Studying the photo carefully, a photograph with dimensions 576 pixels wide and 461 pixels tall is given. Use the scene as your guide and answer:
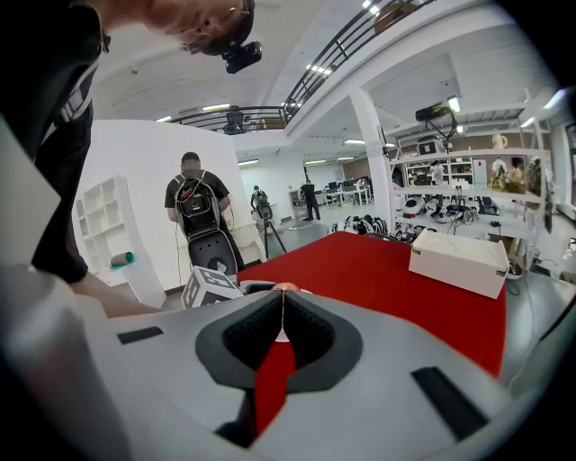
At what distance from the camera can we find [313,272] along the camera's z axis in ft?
1.396

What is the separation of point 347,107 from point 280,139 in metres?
1.973

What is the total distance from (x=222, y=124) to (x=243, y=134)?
99.3 cm

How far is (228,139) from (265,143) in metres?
1.798

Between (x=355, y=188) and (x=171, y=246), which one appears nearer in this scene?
(x=171, y=246)

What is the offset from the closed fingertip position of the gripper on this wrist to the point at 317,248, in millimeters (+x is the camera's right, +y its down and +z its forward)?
(139, 43, 473)

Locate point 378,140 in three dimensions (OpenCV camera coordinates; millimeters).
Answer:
(1283, -1208, 1509)

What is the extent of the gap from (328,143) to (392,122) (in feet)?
7.456

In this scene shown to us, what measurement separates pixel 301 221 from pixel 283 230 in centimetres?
84.1

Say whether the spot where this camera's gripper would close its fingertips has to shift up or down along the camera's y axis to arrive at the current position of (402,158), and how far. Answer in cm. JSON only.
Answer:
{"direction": "up", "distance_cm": 98.8}

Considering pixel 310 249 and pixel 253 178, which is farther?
pixel 253 178

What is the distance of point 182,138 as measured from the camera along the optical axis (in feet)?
4.736

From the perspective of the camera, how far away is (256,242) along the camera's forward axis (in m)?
1.659

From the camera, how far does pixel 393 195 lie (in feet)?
5.715

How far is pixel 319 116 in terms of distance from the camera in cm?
227.0

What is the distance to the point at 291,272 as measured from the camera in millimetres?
457

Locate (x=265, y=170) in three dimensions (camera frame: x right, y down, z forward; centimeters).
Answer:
(-74.3, -192.1, 441.2)

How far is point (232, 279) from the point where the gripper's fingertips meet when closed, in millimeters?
165

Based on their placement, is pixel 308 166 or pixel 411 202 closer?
pixel 411 202

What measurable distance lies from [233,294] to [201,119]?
4782 millimetres

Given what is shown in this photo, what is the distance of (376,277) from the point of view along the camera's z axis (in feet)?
1.042

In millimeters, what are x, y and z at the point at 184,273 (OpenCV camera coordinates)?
(-1509, 686, 1686)

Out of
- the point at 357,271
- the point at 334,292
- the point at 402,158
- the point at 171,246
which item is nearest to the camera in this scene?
the point at 334,292

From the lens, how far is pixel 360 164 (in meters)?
5.283

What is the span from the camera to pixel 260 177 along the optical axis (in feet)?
14.405

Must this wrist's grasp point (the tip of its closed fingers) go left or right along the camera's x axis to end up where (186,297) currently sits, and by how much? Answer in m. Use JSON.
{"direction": "left", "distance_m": 0.147}

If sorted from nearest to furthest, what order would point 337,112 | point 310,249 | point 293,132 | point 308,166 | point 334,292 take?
point 334,292
point 310,249
point 337,112
point 293,132
point 308,166
